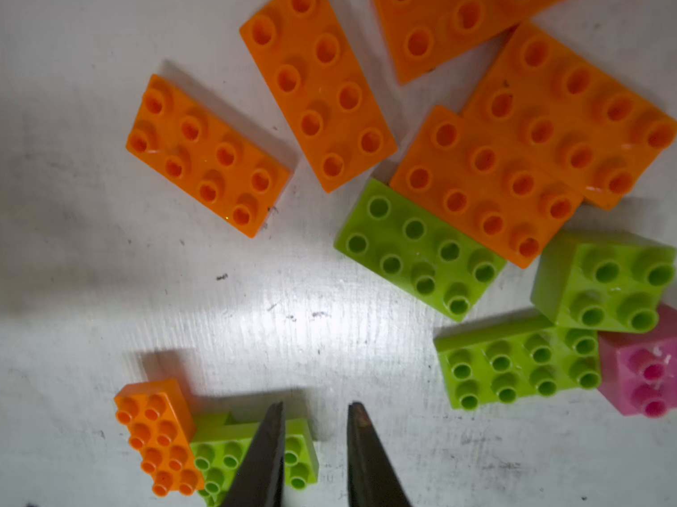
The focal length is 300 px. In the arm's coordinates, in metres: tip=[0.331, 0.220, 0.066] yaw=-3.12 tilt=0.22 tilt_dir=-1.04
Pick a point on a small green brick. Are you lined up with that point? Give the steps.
Small green brick: pixel (604, 283)
Going straight down, the gripper lands at: (323, 327)
Error right in the image ≈ 0.101 m
Error up in the image ≈ 0.038 m
Image right, in the arm's axes = (cos(yaw), sin(yaw)) = (cos(-3.12), sin(-3.12)) = (-1.000, -0.022)
Image up, in the arm's axes = (-sin(yaw), cos(yaw)) = (0.022, -1.000)
Move = error right × image right + error up × image up = 0.101 × (-1.000, -0.022) + 0.038 × (0.022, -1.000) = (-0.100, -0.040) m
New position = tip + move = (0.331, 0.220) + (-0.100, -0.040) = (0.231, 0.180) m
Distance to move = √((-0.100)² + (-0.040)²) = 0.108 m
Lined up (within 0.02 m)? 0.108 ≥ 0.02, so no
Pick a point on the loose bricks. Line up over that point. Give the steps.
Loose bricks: pixel (485, 186)
Going straight down, the gripper lands at: (323, 327)
Error right in the image ≈ 0.060 m
Error up in the image ≈ 0.068 m
Image right, in the arm's axes = (cos(yaw), sin(yaw)) = (cos(-3.12), sin(-3.12)) = (-1.000, -0.022)
Image up, in the arm's axes = (-sin(yaw), cos(yaw)) = (0.022, -1.000)
Move = error right × image right + error up × image up = 0.060 × (-1.000, -0.022) + 0.068 × (0.022, -1.000) = (-0.059, -0.069) m
New position = tip + move = (0.331, 0.220) + (-0.059, -0.069) = (0.272, 0.151) m
Distance to move = √((-0.059)² + (-0.069)²) = 0.091 m
Already lined up (within 0.02 m)? 0.091 ≥ 0.02, so no
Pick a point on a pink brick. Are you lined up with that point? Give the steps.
Pink brick: pixel (662, 361)
Going straight down, the gripper lands at: (323, 327)
Error right in the image ≈ 0.128 m
Error up in the image ≈ 0.009 m (measured in the arm's xy plane; from this camera angle, the point appears below the landing spot)
Image right, in the arm's axes = (cos(yaw), sin(yaw)) = (cos(-3.12), sin(-3.12)) = (-1.000, -0.022)
Image up, in the arm's axes = (-sin(yaw), cos(yaw)) = (0.022, -1.000)
Move = error right × image right + error up × image up = 0.128 × (-1.000, -0.022) + 0.009 × (0.022, -1.000) = (-0.128, -0.012) m
New position = tip + move = (0.331, 0.220) + (-0.128, -0.012) = (0.203, 0.208) m
Distance to move = √((-0.128)² + (-0.012)²) = 0.129 m
Lined up (within 0.02 m)? 0.129 ≥ 0.02, so no
